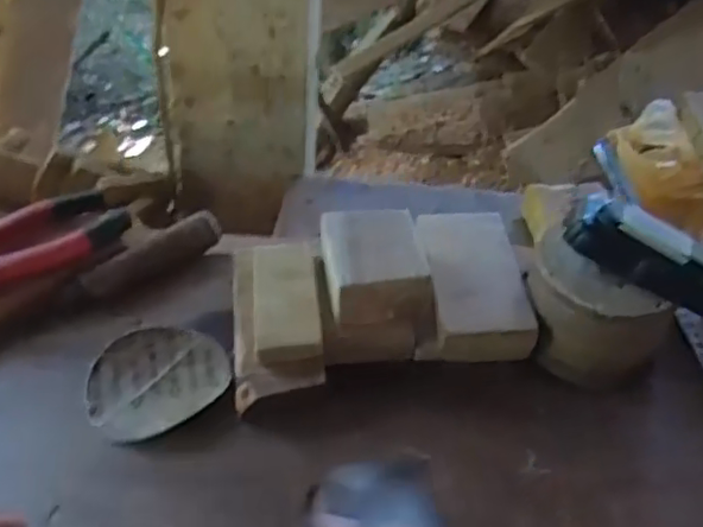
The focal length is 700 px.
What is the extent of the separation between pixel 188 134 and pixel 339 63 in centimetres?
169.4

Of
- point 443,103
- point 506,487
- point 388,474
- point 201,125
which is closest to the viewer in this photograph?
point 388,474

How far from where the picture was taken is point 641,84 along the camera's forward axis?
5.720ft

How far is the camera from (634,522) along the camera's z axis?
40.9 centimetres

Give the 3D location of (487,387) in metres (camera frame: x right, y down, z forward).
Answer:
(0.098, 0.089, 0.501)

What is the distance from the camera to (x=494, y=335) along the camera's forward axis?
1.537ft

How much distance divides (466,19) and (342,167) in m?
0.633

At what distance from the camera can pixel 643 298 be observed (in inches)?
17.70

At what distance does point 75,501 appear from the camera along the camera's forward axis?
41.3cm

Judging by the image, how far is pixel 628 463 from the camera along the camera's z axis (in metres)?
0.439

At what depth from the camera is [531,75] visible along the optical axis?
7.435ft

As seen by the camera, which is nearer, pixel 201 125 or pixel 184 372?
pixel 184 372

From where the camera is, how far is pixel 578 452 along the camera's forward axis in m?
0.448

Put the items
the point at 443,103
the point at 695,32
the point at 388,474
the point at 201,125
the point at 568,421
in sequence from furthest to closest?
the point at 443,103, the point at 695,32, the point at 201,125, the point at 568,421, the point at 388,474

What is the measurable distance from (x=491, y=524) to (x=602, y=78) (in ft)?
5.479

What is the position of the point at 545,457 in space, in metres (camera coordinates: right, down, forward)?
(0.125, 0.125, 0.446)

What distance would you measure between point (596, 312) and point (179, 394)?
0.277 metres

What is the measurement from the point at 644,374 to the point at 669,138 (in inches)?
14.57

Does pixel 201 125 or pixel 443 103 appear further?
pixel 443 103

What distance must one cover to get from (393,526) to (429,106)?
2.197m

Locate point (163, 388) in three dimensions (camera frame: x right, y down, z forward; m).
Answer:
(-0.125, 0.084, 0.472)

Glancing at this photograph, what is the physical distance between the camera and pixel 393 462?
15.20 inches

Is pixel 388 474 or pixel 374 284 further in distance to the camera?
pixel 374 284
